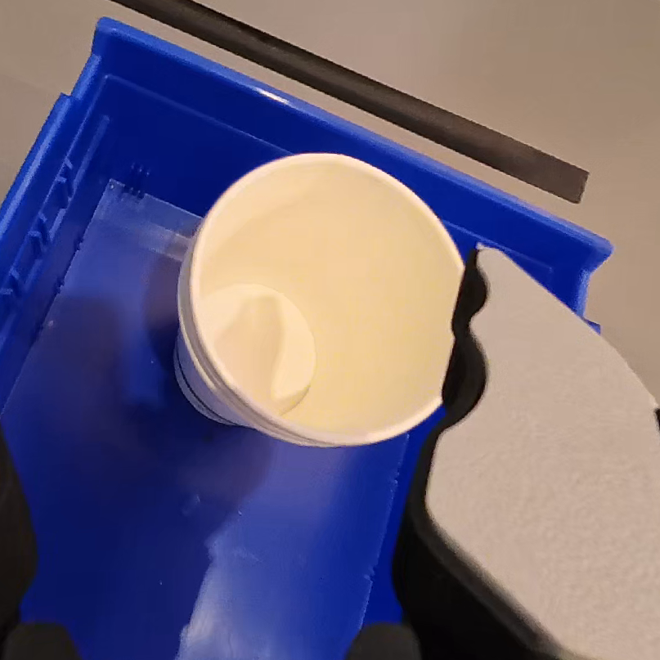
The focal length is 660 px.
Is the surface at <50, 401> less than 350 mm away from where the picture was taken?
yes
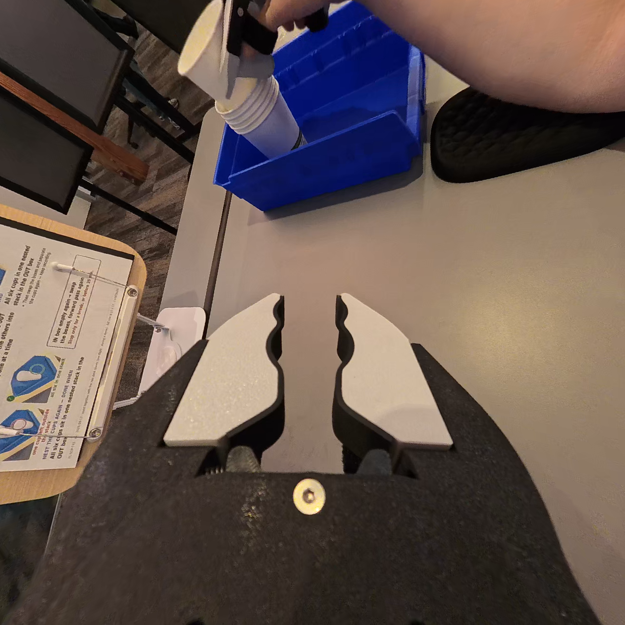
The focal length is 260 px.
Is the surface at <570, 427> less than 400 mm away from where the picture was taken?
yes
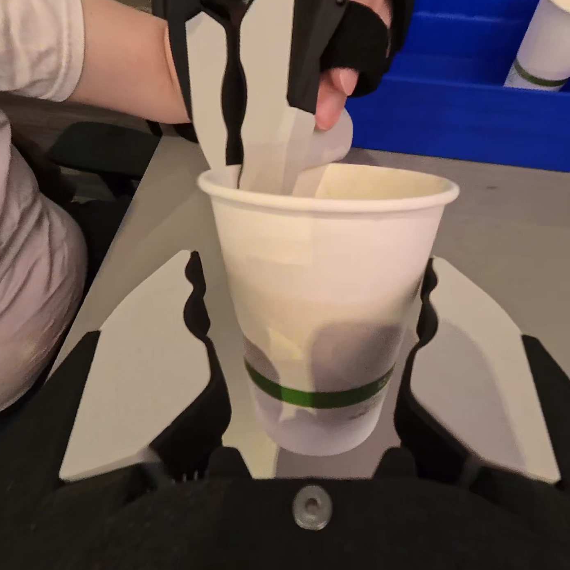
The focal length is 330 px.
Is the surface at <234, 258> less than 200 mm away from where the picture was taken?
yes
